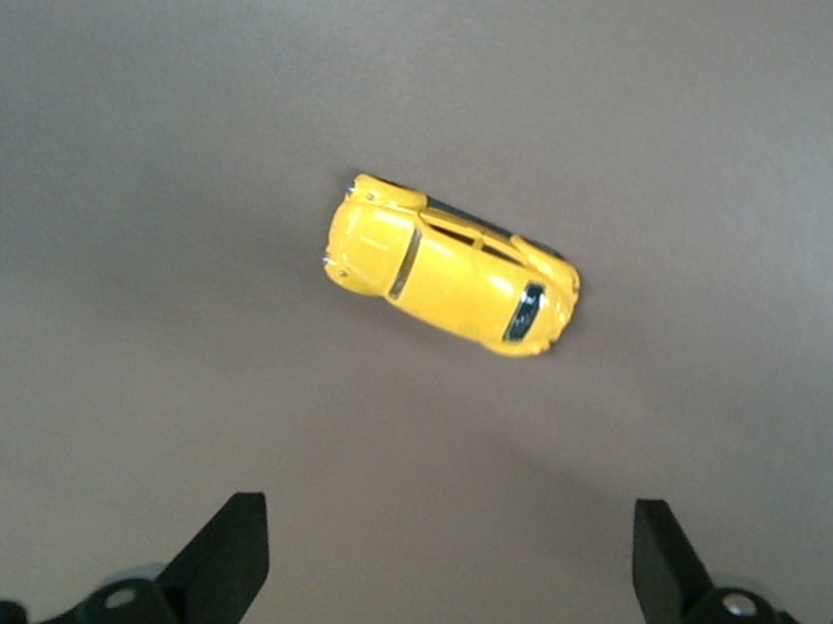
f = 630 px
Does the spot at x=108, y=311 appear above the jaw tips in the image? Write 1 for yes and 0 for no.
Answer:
1
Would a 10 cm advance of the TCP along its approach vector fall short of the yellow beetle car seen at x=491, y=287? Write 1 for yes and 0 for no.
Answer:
0
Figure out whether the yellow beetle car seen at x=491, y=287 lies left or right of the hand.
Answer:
Right
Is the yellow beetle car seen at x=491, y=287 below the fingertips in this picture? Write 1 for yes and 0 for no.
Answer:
0
